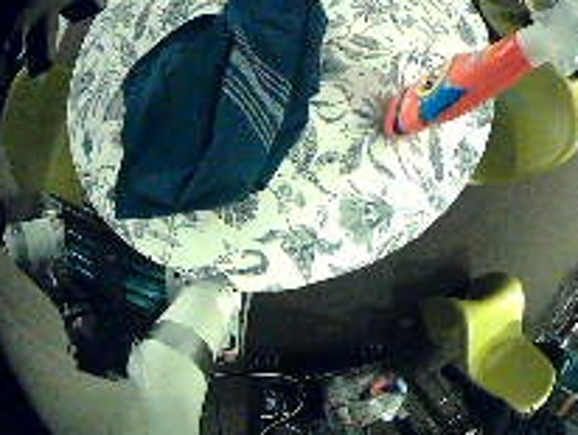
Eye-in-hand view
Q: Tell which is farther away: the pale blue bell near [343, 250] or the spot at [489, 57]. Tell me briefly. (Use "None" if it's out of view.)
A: None
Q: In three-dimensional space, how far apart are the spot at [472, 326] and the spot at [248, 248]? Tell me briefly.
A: A straight line from the spot at [472, 326] to the spot at [248, 248] would be 1164mm long.
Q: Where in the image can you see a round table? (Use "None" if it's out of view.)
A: [357, 220]
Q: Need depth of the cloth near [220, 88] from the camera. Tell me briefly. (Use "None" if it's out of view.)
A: The camera is separated from the cloth near [220, 88] by 195mm.
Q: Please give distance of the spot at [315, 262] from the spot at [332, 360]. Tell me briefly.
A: Measured in 3D, the distance from the spot at [315, 262] to the spot at [332, 360] is 1359mm.
